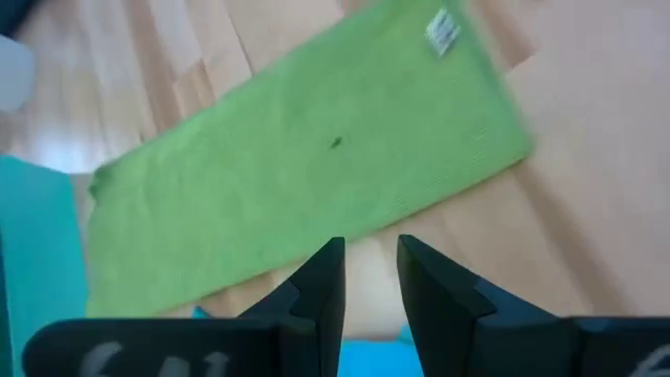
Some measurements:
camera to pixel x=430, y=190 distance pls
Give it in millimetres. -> 214 mm
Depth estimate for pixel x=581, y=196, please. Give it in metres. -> 0.180 m
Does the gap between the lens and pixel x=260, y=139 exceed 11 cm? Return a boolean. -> True
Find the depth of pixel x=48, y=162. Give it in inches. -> 17.0 in
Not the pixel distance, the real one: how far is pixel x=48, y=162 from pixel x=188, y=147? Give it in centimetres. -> 26.2 cm
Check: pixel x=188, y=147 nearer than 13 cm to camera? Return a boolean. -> False
